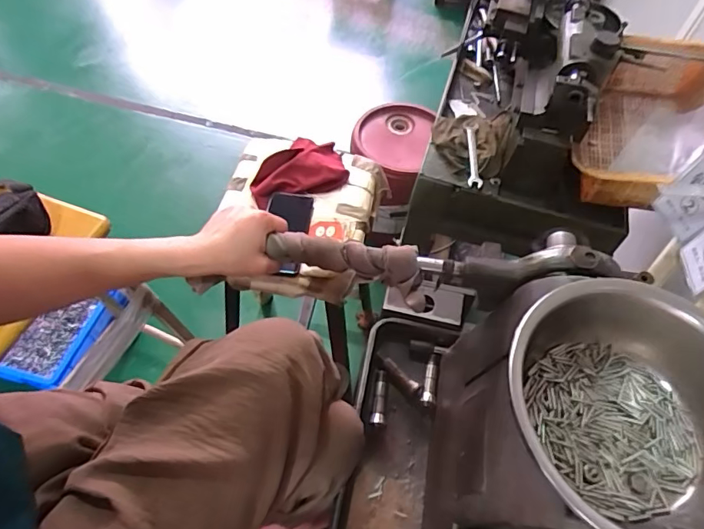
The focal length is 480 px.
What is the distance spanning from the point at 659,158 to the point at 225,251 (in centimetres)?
86.0

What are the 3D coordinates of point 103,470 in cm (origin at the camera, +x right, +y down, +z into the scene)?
(-19.7, 16.4, 37.9)

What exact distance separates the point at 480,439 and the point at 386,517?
188mm

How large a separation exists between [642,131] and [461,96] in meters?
0.370

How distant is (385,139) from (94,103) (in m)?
1.275

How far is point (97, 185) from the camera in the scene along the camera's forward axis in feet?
5.867

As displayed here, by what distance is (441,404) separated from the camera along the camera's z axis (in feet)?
1.996

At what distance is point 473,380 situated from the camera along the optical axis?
0.522 m

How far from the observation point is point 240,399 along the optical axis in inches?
15.94

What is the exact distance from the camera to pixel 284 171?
0.837m

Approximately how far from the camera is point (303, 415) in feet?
1.432

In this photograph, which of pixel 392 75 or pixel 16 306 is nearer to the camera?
pixel 16 306

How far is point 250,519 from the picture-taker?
0.412 m

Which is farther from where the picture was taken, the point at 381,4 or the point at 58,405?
the point at 381,4

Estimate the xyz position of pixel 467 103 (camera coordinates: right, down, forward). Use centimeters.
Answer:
(25.0, -34.8, 103.3)

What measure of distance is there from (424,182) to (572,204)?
28.3 centimetres

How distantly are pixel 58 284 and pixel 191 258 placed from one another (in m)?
0.112

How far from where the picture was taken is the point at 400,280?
0.493 m

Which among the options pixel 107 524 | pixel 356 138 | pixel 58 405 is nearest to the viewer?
pixel 107 524

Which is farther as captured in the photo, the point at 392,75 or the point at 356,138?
the point at 392,75

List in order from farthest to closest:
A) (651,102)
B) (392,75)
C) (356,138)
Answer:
(392,75) > (356,138) > (651,102)

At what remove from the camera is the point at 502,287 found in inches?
19.26

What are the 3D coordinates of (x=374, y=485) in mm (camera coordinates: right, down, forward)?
(28, 273, 591)
